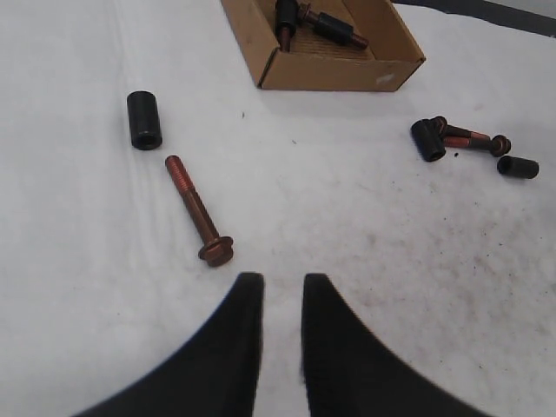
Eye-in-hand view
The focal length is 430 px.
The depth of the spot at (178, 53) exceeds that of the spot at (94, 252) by four inches.
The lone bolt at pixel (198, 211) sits ten inches from the camera.
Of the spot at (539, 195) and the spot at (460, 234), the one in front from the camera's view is the spot at (460, 234).
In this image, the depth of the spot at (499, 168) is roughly sixteen inches.
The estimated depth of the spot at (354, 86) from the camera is fifteen inches.
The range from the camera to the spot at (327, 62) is thirteen inches.
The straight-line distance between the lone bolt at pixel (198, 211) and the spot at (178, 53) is six inches.
